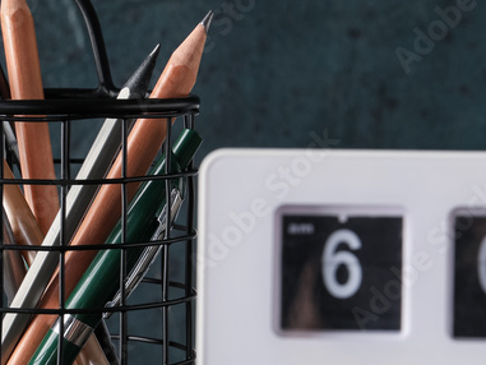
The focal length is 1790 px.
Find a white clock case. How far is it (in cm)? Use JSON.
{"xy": [429, 267], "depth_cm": 74.5}
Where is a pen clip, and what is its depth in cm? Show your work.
Pixel: (151, 248)
Endpoints: (117, 304), (181, 192)
Size in pixels = √((181 − 117)² + (304 − 192)²) = 129 px
True size ≈ 3.7 cm
Depth = focal length × true size / size in pixels = 1790 × 3.7 / 129 = 51.3 cm
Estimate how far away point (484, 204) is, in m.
0.746
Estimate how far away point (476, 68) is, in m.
0.813
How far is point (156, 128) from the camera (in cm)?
50.5
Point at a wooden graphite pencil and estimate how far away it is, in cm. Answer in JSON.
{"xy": [32, 229], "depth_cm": 51.4}
